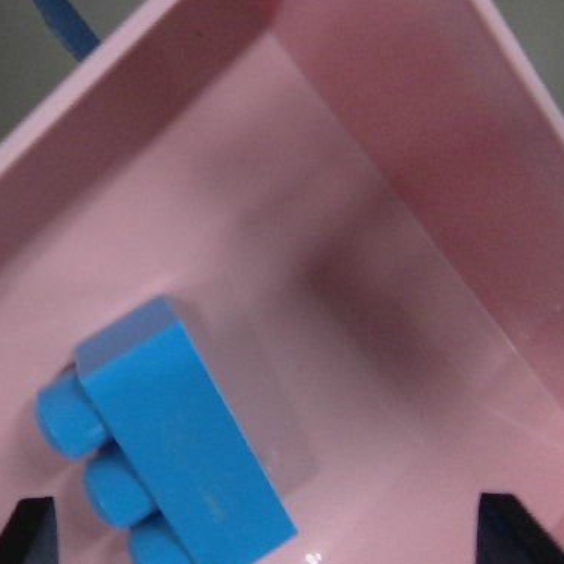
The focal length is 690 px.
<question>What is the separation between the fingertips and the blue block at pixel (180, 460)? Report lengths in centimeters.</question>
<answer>About 7.8 cm straight-line.</answer>
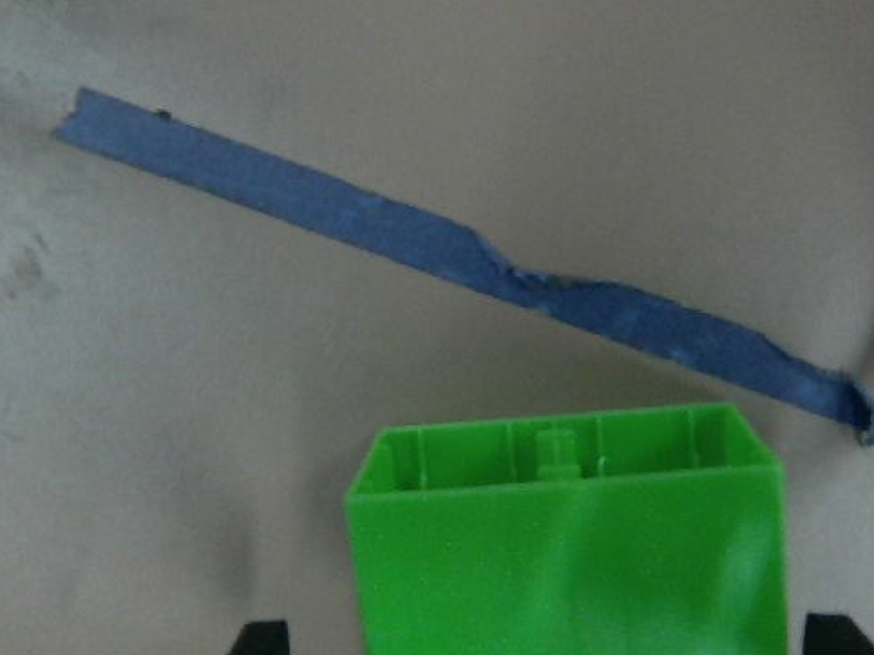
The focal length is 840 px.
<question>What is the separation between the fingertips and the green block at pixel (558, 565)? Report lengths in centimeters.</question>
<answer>About 4.7 cm straight-line.</answer>
